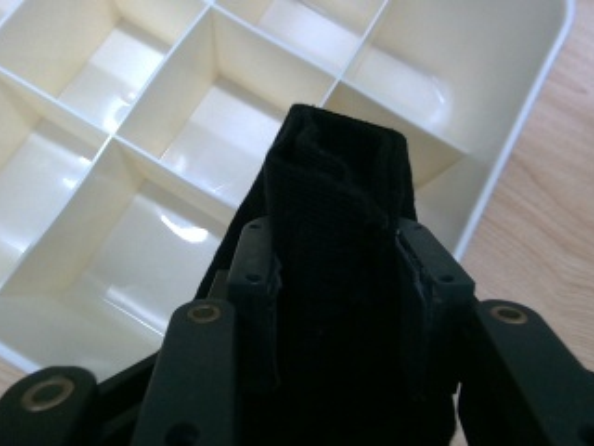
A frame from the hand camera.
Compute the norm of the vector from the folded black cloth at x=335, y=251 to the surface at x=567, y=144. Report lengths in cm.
19.3
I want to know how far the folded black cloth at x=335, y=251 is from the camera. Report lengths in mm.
84
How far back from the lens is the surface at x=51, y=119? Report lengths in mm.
178
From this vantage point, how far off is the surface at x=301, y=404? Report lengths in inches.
3.3
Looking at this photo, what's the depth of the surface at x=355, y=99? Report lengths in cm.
15.6
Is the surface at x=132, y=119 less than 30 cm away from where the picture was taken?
yes
